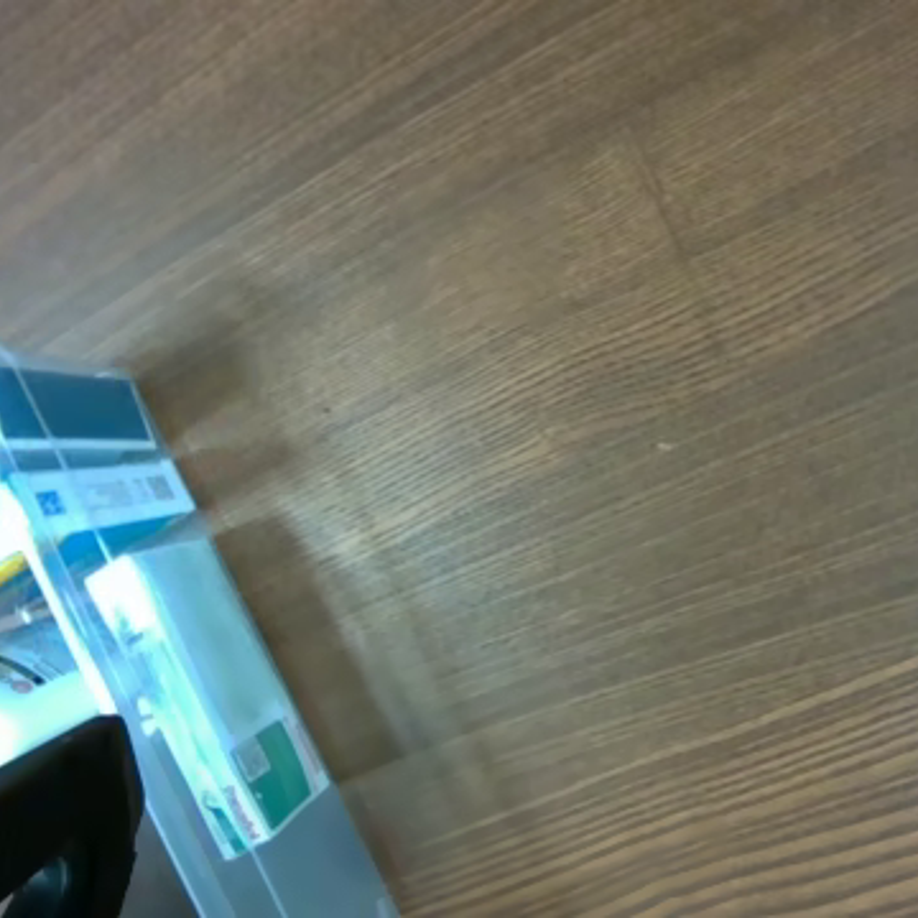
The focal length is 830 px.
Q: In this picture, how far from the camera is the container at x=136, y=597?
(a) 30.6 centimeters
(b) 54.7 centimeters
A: (a) 30.6 centimeters
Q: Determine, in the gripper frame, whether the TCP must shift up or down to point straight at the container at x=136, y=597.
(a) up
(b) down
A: (b) down
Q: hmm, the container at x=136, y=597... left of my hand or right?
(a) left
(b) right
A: (a) left
